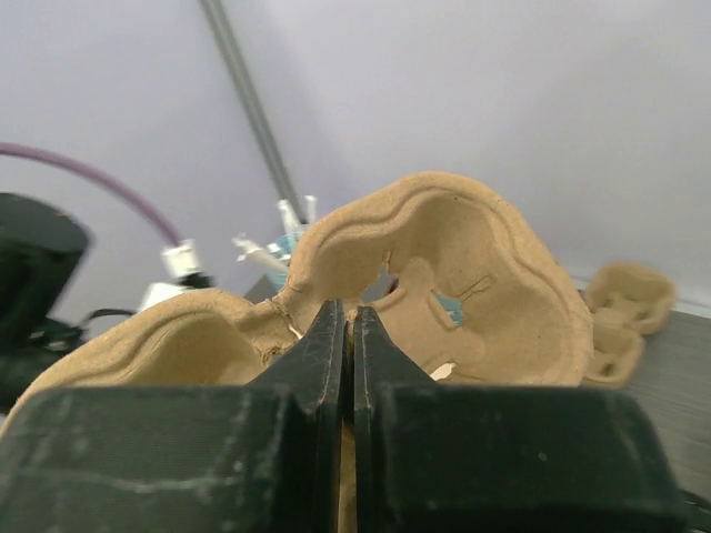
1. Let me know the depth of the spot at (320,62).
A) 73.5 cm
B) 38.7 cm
A) 73.5 cm
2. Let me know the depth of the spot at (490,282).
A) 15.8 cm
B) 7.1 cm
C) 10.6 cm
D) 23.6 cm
A) 15.8 cm
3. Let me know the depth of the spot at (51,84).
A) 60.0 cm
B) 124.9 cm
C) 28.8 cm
A) 60.0 cm
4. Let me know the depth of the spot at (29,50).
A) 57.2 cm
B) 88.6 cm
A) 57.2 cm
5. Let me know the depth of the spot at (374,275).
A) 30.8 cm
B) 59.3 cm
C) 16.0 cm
C) 16.0 cm
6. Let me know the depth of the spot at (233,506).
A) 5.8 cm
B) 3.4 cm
B) 3.4 cm
